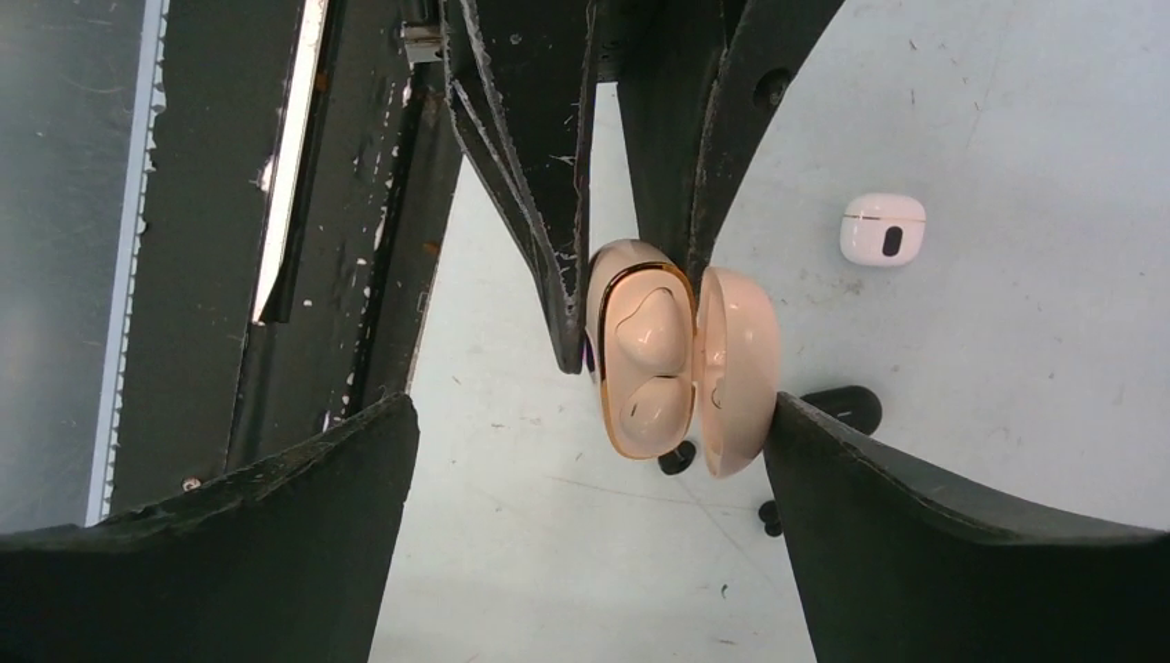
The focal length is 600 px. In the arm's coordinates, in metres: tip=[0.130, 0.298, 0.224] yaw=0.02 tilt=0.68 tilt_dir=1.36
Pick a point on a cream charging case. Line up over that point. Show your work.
Cream charging case: at (676, 362)
Where the gripper would land: (586, 403)
Gap right in the picture ≈ 0.016 m
Gap up in the picture ≈ 0.015 m
Picture right, in the arm's axes = (cos(yaw), sin(yaw)) = (cos(0.02), sin(0.02)) = (1.000, 0.020)
Picture up, in the arm's axes = (-sin(yaw), cos(yaw)) = (-0.020, 1.000)
Move = gap right · picture right + gap up · picture up = 0.016 · (1.000, 0.020) + 0.015 · (-0.020, 1.000) = (0.016, 0.015) m
Target = tip + move = (0.130, 0.298) + (0.016, 0.015) = (0.146, 0.313) m
Length of the move = √(0.016² + 0.015²) = 0.022 m
Already lined up (within 0.02 m)? 0.022 ≥ 0.02, so no
